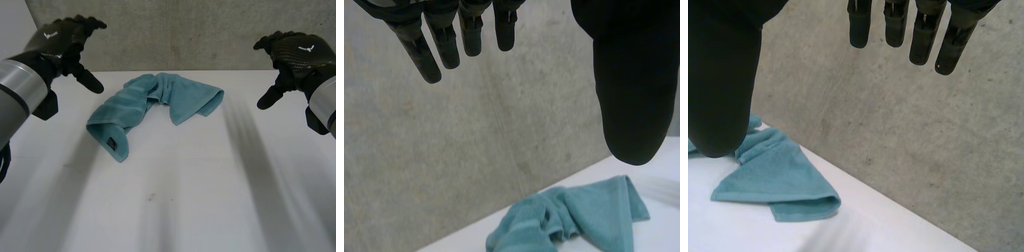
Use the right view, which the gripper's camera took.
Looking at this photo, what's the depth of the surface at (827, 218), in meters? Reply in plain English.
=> The surface at (827, 218) appears at a camera distance of 0.477 m.
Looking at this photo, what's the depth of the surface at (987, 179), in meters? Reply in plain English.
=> The surface at (987, 179) appears at a camera distance of 0.630 m.
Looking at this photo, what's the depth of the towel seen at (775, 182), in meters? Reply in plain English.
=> The towel seen at (775, 182) appears at a camera distance of 0.465 m.
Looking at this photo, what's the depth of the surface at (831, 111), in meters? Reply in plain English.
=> The surface at (831, 111) appears at a camera distance of 0.735 m.
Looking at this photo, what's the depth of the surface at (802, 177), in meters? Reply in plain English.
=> The surface at (802, 177) appears at a camera distance of 0.524 m.
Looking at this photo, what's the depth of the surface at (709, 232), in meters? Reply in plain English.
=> The surface at (709, 232) appears at a camera distance of 0.322 m.
